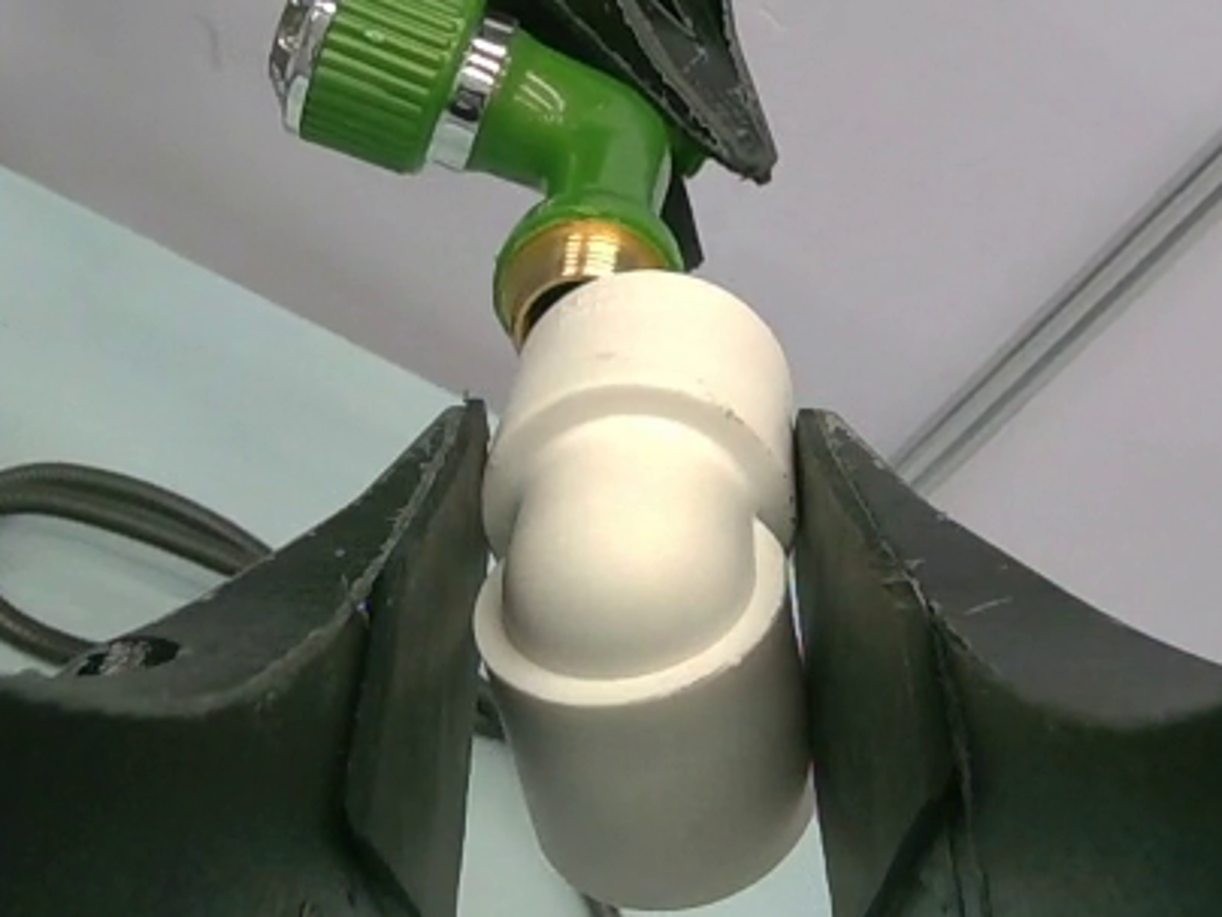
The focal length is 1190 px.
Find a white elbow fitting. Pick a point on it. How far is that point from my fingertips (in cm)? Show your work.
Where the fingertips would meet: pixel (641, 432), depth ≈ 14.9 cm
White elbow fitting: pixel (633, 615), depth ≈ 11.9 cm
Forward = object depth - fingertip depth = 11.9 - 14.9 = -3.0 cm
Right of the fingertips ≈ -0.1 cm
Down from the fingertips ≈ 1.5 cm
Distance = √(forward² + right² + down²) = √((-3.0)² + (-0.1)² + 1.5²) = 3.4 cm
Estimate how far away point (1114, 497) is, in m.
0.773
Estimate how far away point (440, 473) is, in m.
0.118
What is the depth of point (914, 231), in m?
0.836
